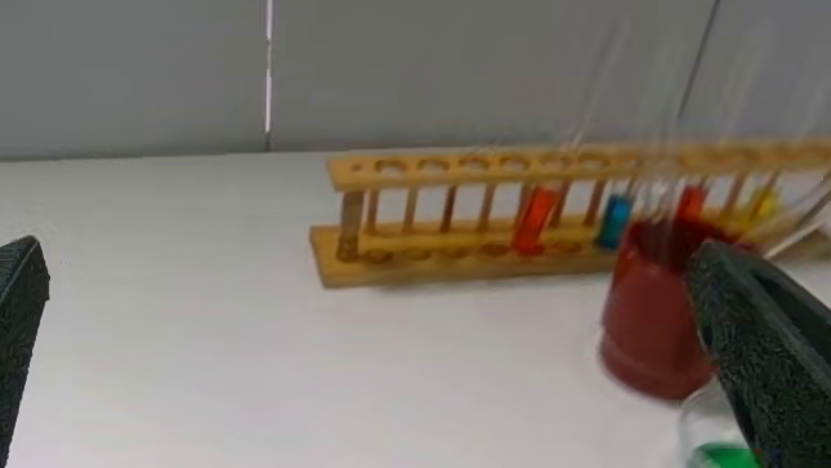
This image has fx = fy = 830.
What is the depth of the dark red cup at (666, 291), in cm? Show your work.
Actual size ≈ 10.9 cm
Endpoints: (649, 393), (679, 218)
Size in pixels = sqrt((679 - 649)^2 + (393 - 218)^2) = 178 px
Depth = focal length * actual size / size in pixels = 830 * 10.9 / 178 = 50.8 cm
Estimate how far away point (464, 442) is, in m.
0.47
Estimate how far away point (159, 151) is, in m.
0.77
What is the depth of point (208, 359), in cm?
52.1
